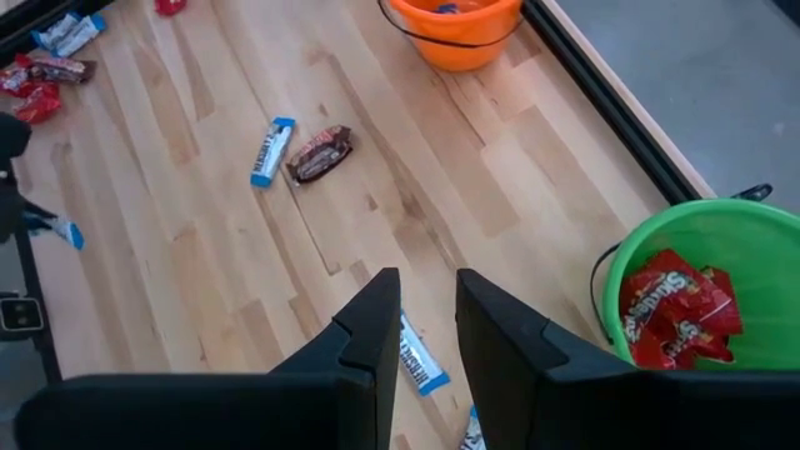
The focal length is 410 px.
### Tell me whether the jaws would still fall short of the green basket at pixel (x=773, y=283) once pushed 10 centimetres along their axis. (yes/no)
Yes

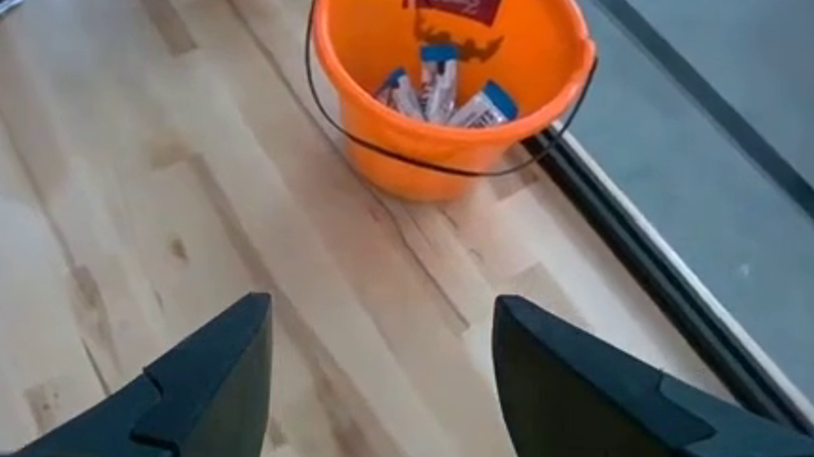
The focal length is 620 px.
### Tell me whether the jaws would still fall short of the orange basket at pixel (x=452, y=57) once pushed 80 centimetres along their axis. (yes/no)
No

